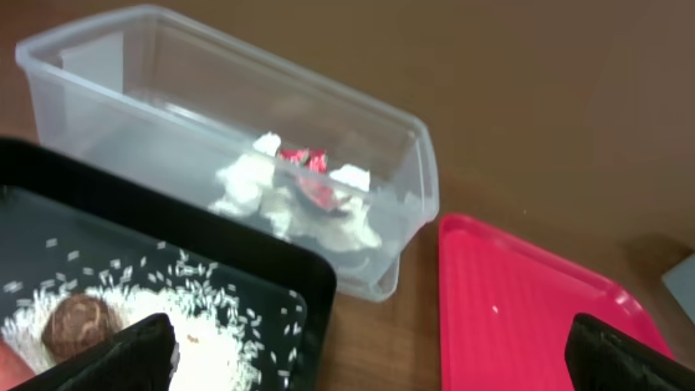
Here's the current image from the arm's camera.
Q: How far to go forward till I'm level with the black tray at column 46, row 198?
A. 72 mm
B. 120 mm
C. 200 mm
D. 44 mm
A: C
Q: Tell me the sideways offset of the black tray at column 46, row 198 relative to the end effector.
A. right 250 mm
B. left 250 mm
A: B
